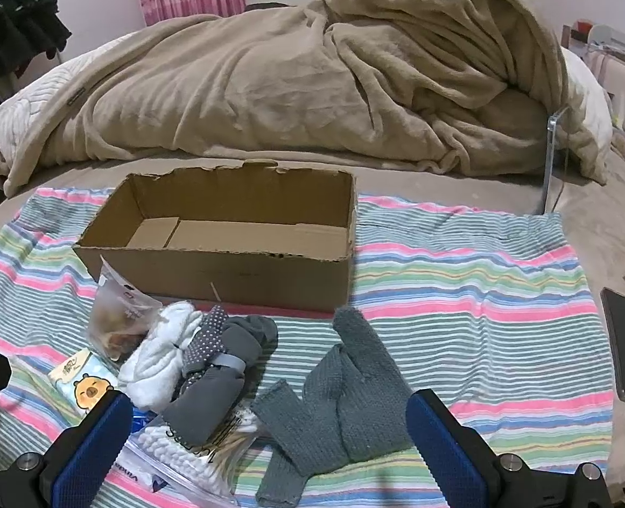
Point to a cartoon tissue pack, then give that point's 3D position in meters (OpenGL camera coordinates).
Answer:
(86, 381), at (-0.177, -0.097, -0.202)

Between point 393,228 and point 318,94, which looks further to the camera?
point 318,94

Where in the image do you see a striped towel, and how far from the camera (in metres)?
(463, 308), 0.263 metres

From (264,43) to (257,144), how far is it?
0.21m

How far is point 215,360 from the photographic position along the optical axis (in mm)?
196

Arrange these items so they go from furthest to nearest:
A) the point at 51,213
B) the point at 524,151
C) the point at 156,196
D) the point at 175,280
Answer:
the point at 524,151, the point at 51,213, the point at 156,196, the point at 175,280

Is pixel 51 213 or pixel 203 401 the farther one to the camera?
pixel 51 213

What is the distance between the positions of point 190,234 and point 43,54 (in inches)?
75.52

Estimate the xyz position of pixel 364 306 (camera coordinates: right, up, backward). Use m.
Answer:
(0.044, -0.044, -0.277)

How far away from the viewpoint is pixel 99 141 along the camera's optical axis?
51.8 cm

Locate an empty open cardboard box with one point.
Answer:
(229,244)

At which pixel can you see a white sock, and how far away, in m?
(161,362), 0.204 m

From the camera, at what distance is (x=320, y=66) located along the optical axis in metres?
0.46

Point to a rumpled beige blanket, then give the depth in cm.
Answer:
(328,71), 46.1 cm

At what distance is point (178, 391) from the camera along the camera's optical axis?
0.20 metres

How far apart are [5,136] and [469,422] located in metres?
0.92

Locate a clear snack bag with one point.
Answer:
(116, 319)

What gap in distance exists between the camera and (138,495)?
15.4 centimetres

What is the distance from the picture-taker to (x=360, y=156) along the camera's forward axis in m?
0.52

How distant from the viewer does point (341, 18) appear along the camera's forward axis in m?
0.52

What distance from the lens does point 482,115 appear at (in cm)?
46.3

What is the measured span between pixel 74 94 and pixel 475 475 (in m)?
0.77

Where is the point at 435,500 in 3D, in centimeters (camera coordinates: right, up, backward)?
(8.0, -14.3, -14.9)
